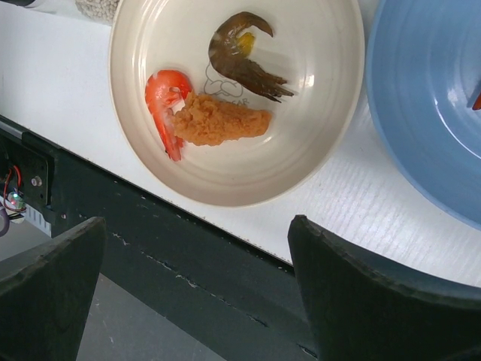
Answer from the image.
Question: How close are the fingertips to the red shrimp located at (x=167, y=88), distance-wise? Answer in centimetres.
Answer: Roughly 15.6 cm

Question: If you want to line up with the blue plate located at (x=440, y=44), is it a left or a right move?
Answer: Right

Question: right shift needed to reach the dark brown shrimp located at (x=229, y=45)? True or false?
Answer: True

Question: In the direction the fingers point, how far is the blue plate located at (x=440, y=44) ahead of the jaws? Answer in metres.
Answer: Roughly 0.091 m

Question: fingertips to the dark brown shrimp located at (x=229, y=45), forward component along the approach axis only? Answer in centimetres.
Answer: Roughly 14.5 cm

